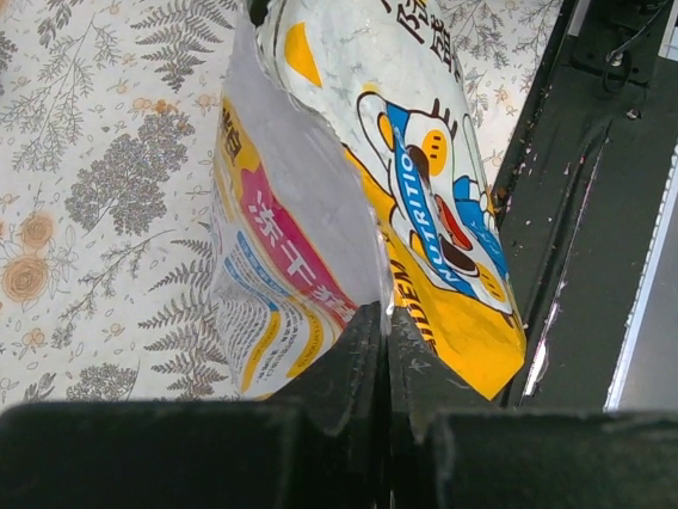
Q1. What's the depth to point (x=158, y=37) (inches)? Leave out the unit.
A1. 19.7

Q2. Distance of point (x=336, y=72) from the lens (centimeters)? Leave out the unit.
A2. 19.7

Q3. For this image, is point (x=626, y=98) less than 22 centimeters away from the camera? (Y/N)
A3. N

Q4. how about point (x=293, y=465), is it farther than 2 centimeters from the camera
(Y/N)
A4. Y

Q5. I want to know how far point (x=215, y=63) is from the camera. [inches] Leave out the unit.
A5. 19.1

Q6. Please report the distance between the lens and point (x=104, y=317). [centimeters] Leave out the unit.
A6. 43.8

